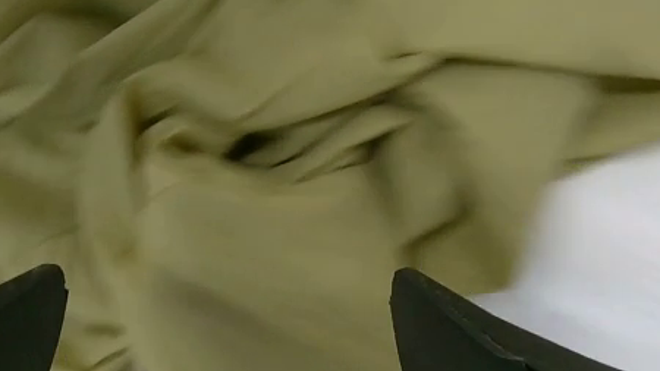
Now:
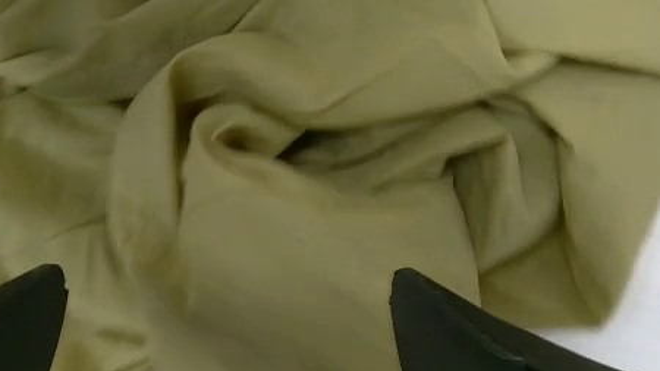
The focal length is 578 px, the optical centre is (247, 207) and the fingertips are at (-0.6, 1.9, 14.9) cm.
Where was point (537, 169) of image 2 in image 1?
[436, 154]
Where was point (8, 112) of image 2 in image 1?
out of view
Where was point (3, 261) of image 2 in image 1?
out of view
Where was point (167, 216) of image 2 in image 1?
[129, 216]
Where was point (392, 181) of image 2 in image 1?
[316, 172]
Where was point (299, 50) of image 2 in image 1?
[229, 67]
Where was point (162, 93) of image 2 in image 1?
[117, 110]
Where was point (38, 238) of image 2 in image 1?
[28, 245]
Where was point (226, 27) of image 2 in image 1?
[171, 54]
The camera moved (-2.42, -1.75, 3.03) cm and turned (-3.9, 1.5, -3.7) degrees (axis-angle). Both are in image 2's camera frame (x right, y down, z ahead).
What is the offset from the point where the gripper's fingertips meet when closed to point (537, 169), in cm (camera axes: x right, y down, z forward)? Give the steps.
In image 1: (436, 154)
Lens distortion: small
Without the rotation = (436, 154) rotated by (3.9, -1.5, 3.7) degrees = (425, 127)
Parallax in x = 425 − 537 = -112 px
Pixels from centre = 425 − 247 = 178 px
Depth = (focal length × move right − pixels from centre × move ahead) / parallax = (578 × (-2.42) − 178 × 3.03) / (-112) = (-1398.76 − 539.34) / (-112) = -1938.1 / (-112) = 17.3 cm
Right of the camera = (x − centre x) × depth / focal length = (537 − 247) × 17.3 / 578 = 8.7 cm
Down from the camera = (y − centre y) × depth / focal length = (169 − 207) × 17.3 / 578 = -1.1 cm
Offset = (right, down, depth) − fingertips = (8.7, -1.1, 17.3) − (-0.6, 1.9, 14.9) = (9.3, -3.0, 2.4) cm
If I closed now, would that point be between the fingertips? no
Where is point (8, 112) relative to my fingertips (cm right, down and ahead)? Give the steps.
In image 1: out of view, so can't triangulate
Depth ≈ 22.6 cm
Right of the camera = (x − centre x) × depth / focal length = (8 − 247) × 22.6 / 578 = -9.3 cm
Down from the camera = (y − centre y) × depth / focal length = (112 − 207) × 22.6 / 578 = -3.7 cm
Offset = (right, down, depth) − fingertips = (-9.3, -3.7, 22.6) − (-0.6, 1.9, 14.9) = (-8.7, -5.6, 7.7) cm
If I closed now, would that point be between the fingertips? no
